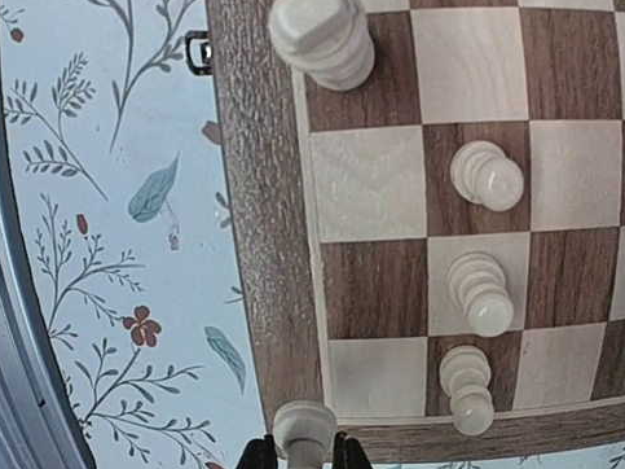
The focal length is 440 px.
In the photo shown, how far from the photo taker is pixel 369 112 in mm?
112

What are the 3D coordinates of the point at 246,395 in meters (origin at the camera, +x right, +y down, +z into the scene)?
(-0.027, 0.066, 0.172)

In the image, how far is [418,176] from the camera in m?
0.114

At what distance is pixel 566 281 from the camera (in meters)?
0.115

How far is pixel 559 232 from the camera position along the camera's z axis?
0.366 ft

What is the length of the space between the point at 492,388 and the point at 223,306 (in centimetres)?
10.0

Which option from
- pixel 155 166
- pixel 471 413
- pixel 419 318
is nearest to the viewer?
pixel 471 413

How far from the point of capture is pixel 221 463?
0.611 ft

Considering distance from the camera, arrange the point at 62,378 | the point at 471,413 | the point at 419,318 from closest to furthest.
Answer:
the point at 471,413
the point at 419,318
the point at 62,378

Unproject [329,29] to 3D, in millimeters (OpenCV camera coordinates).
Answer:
(3, -30, 60)

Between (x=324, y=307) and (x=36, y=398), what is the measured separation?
0.182 metres

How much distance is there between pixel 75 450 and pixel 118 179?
162mm

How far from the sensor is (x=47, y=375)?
191 mm

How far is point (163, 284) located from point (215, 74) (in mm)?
85

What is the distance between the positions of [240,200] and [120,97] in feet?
0.219

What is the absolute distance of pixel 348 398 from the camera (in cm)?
13.6

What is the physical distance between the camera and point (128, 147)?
15.0cm

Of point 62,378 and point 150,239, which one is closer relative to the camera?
point 150,239

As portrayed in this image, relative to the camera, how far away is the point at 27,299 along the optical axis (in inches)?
7.06

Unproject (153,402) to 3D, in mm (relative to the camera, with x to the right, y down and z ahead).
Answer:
(-72, 76, 182)

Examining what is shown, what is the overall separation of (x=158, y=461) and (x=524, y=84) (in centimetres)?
22.3

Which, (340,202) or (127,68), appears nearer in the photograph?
(340,202)

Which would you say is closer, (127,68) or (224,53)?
(224,53)
